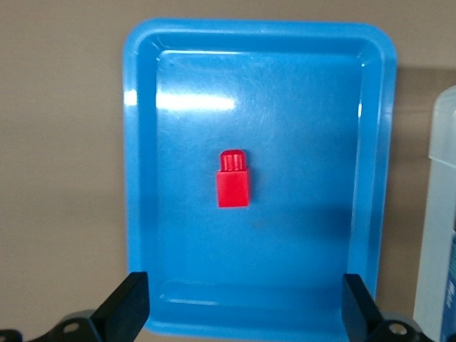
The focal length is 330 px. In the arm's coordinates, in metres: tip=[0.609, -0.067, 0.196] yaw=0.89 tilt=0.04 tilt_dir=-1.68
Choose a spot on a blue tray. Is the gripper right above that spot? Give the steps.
Blue tray: pixel (144, 216)
Going straight down, the gripper lands at: (263, 205)
Error right in the image ≈ -0.127 m
Error up in the image ≈ -0.007 m
Image right, in the arm's axes = (cos(yaw), sin(yaw)) = (cos(0.89), sin(0.89)) = (0.629, 0.777)
Image up, in the arm's axes = (-sin(yaw), cos(yaw)) = (-0.777, 0.629)
Move = error right × image right + error up × image up = -0.127 × (0.629, 0.777) + (-0.007) × (-0.777, 0.629) = (-0.074, -0.103) m
Goal = tip + move = (0.609, -0.067) + (-0.074, -0.103) = (0.535, -0.170) m
Distance to move = √((-0.074)² + (-0.103)²) = 0.127 m
Lined up (within 0.02 m)? 0.127 ≥ 0.02, so no
